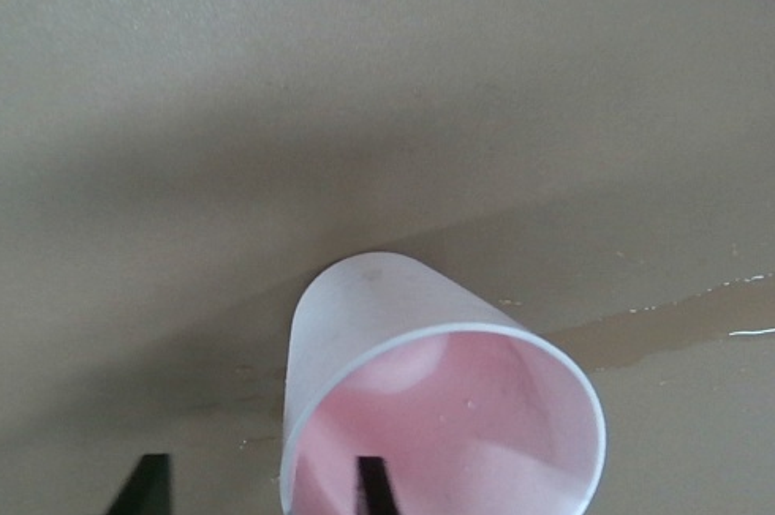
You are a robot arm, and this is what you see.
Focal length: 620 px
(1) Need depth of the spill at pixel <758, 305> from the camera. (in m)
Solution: 0.237 metres
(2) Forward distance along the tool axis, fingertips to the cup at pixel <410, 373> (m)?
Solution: 0.060 metres
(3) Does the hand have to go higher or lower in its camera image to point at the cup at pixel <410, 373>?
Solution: up
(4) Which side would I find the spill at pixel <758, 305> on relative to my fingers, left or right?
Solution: right
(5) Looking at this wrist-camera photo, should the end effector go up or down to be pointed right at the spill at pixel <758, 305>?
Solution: up
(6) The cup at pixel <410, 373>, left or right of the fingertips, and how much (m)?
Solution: right by 0.050 metres
